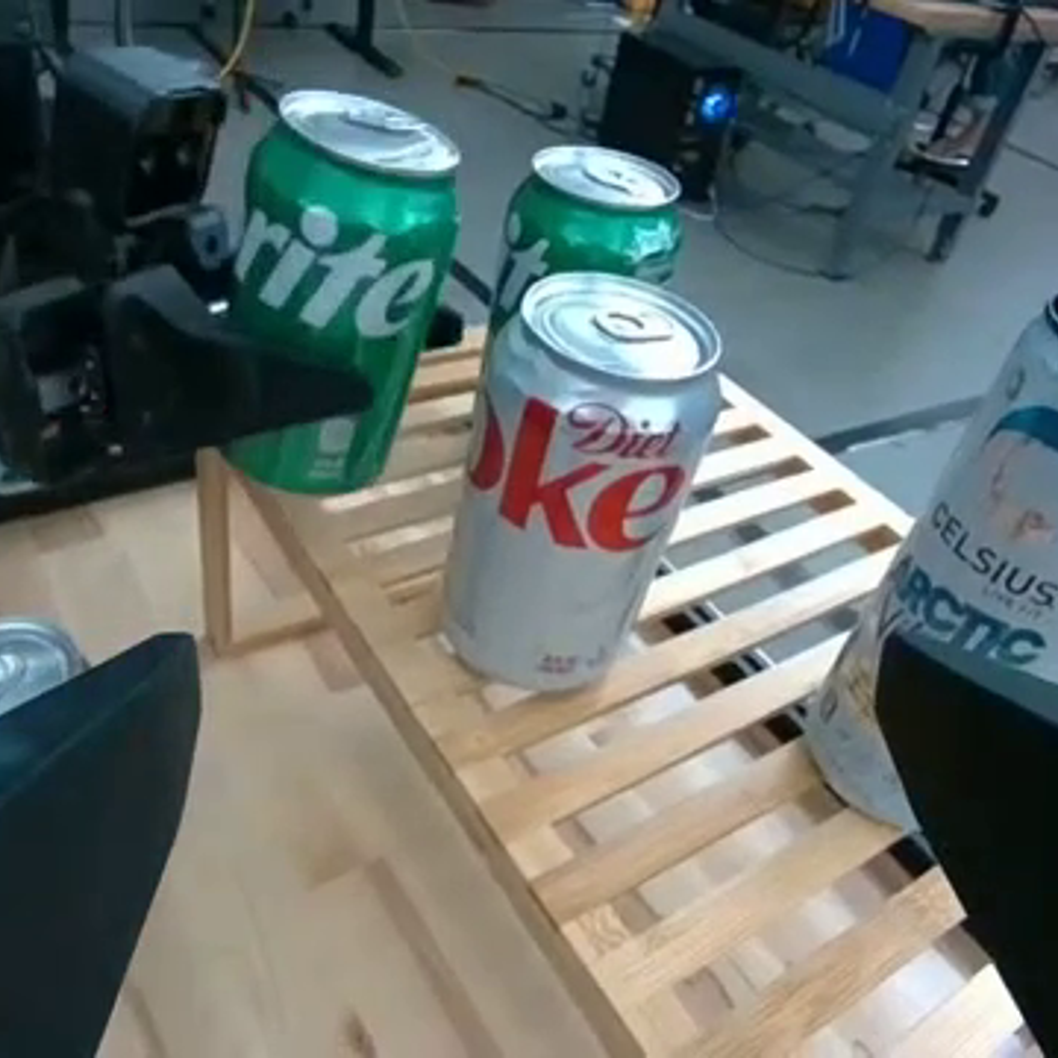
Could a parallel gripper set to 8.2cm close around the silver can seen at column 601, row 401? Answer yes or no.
yes
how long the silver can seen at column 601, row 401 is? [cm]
12.5cm
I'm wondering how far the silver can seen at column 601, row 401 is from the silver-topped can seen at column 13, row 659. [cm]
24.2cm
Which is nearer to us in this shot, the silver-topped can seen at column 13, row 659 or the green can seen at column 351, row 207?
the green can
